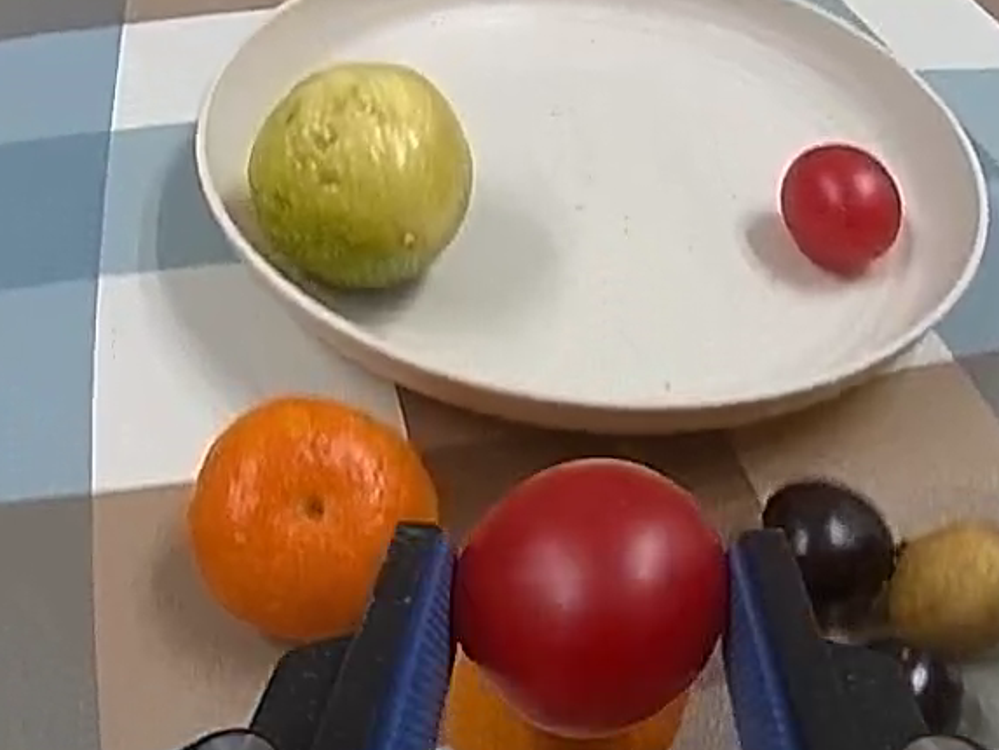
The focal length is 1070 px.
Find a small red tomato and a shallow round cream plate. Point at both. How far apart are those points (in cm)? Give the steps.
Small red tomato: pixel (841, 211), depth: about 28.6 cm
Shallow round cream plate: pixel (677, 117), depth: about 35.0 cm
Offset across the image: about 5.3 cm
Depth offset = 35.0 - 28.6 = 6.4 cm
Total distance = sqrt(offset across the image^2 + depth offset^2) = sqrt(5.3^2 + 6.4^2) = 8.3 cm
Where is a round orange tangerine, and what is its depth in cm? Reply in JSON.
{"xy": [309, 517], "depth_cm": 18.4}
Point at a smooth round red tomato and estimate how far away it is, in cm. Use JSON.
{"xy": [593, 595], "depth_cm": 10.3}
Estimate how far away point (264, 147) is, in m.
0.25
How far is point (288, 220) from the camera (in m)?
0.24
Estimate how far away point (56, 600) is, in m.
0.20
